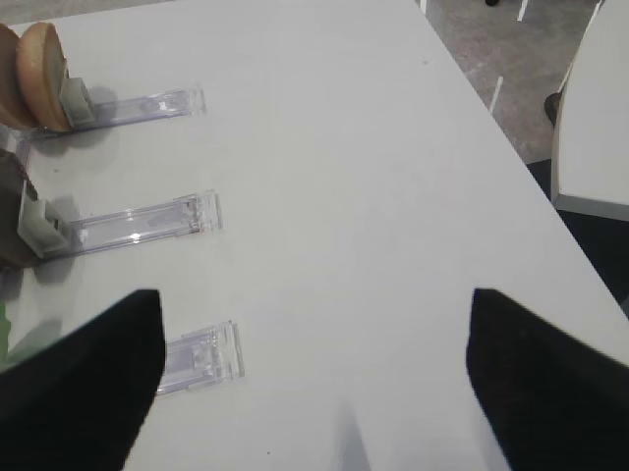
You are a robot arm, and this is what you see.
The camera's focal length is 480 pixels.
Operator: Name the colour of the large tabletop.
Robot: White.
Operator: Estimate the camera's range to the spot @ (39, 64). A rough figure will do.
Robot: The camera sees the spot @ (39, 64) at a depth of 36 centimetres.
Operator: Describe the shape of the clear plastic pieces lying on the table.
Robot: They are long, narrow, flat rectangular strips.
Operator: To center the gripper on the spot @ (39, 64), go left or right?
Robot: To line up with the spot @ (39, 64), the gripper must shift left.
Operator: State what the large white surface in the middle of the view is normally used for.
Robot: It is a tabletop, normally used for putting things on or working at.
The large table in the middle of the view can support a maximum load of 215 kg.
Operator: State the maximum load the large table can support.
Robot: 215 kg.
